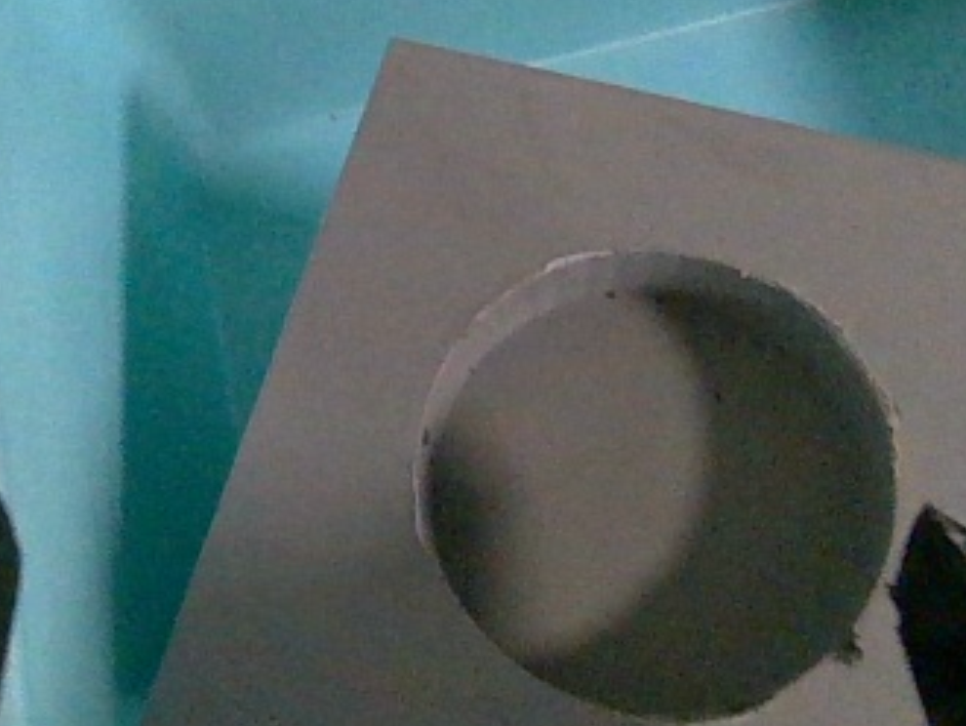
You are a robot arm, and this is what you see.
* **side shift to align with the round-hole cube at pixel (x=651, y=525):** 0.027 m to the right
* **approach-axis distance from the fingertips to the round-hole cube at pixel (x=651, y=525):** 0.020 m
